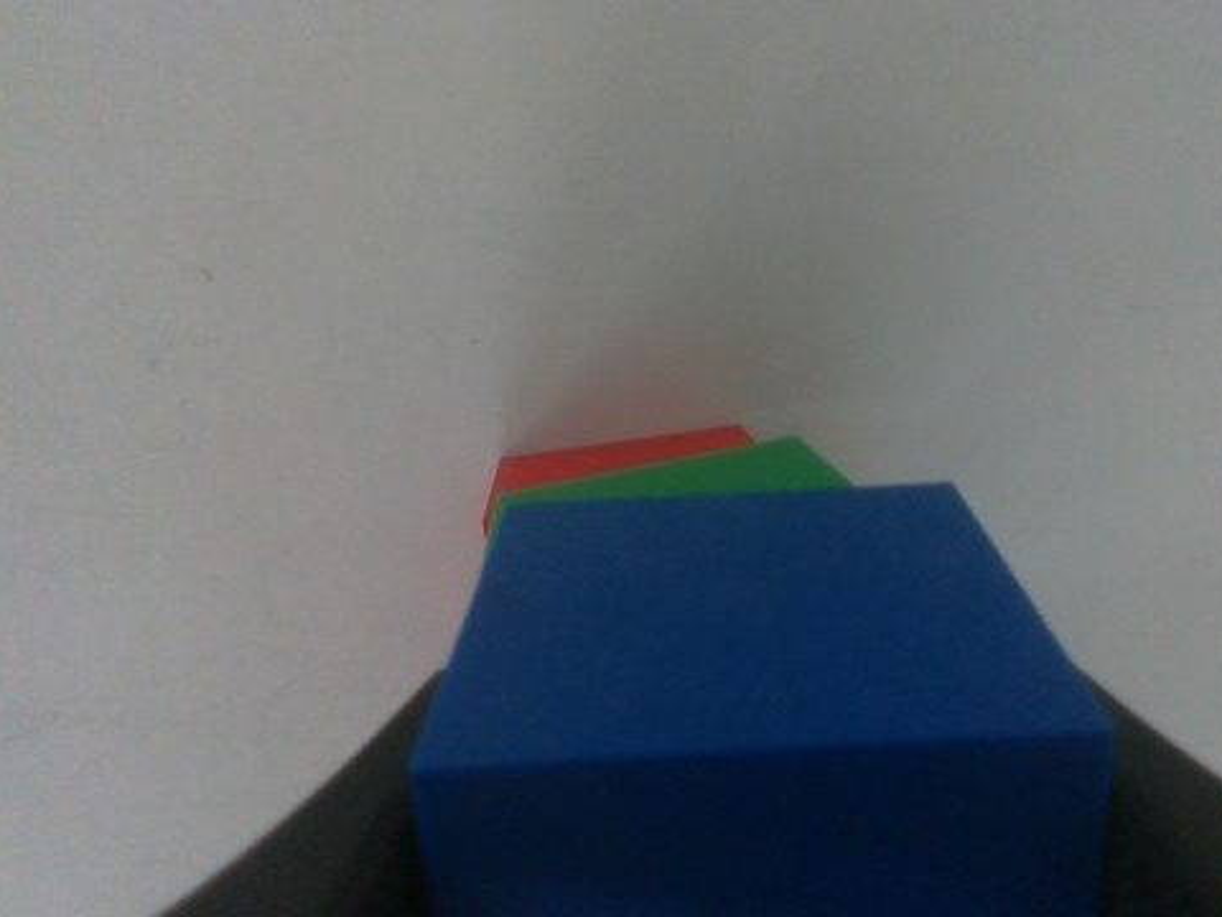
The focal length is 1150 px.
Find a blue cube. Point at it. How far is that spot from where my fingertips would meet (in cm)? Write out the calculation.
Where the fingertips would meet: pixel (763, 759), depth ≈ 11.9 cm
Blue cube: pixel (767, 722), depth ≈ 9.9 cm
Ahead = object depth − fingertip depth = 9.9 − 11.9 = -2.0 cm
Right of the fingertips ≈ 0.0 cm
Down from the fingertips ≈ -0.8 cm
Distance = √(ahead² + right² + down²) = √((-2.0)² + 0.0² + (-0.8)²) = 2.2 cm
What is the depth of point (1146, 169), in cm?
25.3
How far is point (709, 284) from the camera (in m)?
0.239
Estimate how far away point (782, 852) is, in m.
0.097
